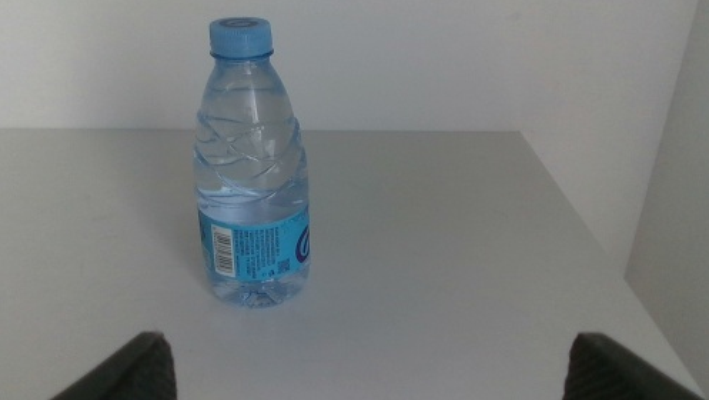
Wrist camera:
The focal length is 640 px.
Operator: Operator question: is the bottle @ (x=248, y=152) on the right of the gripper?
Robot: No.
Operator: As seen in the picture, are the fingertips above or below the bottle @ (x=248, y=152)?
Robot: Below.
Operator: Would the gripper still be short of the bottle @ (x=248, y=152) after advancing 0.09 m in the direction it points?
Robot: Yes.
